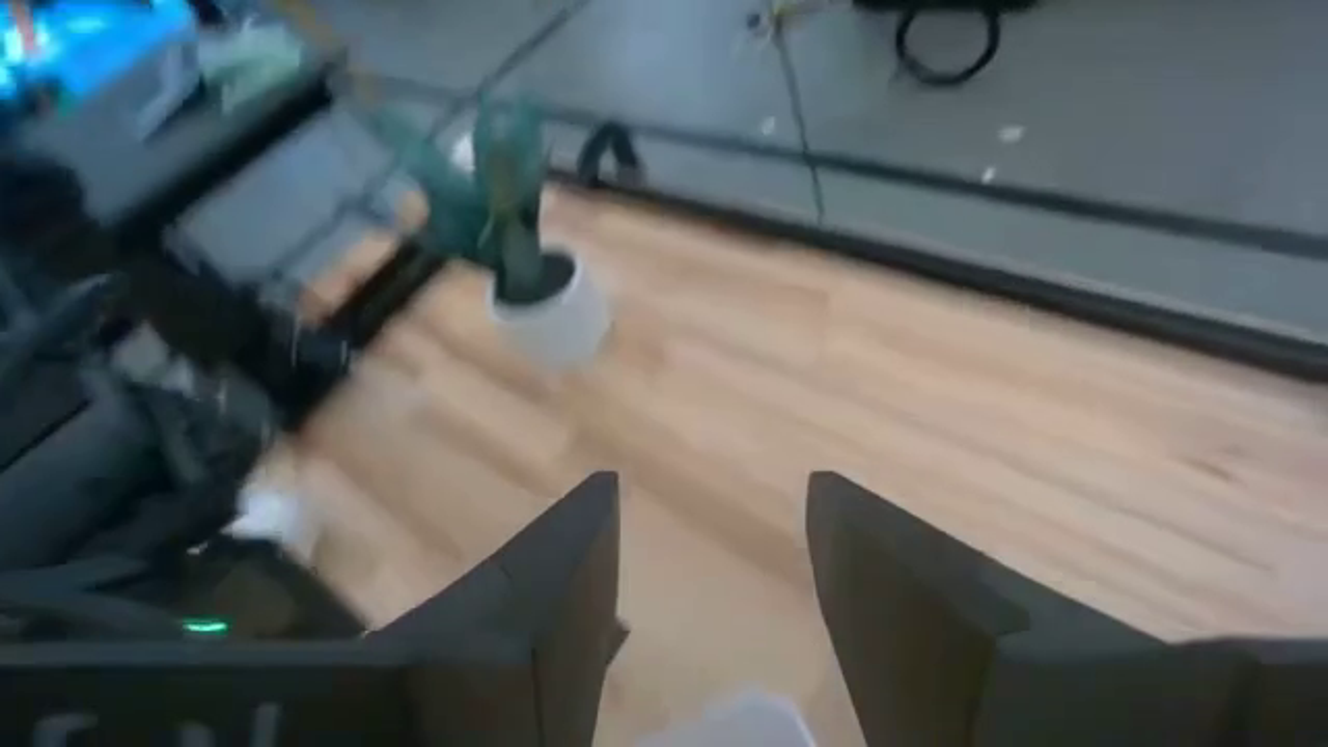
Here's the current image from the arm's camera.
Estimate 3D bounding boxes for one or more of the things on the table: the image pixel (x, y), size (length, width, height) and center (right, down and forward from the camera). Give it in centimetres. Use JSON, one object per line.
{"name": "white object", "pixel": [567, 328], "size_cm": [9.4, 5.3, 7.4], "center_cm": [-9.7, -4.4, 61.1]}

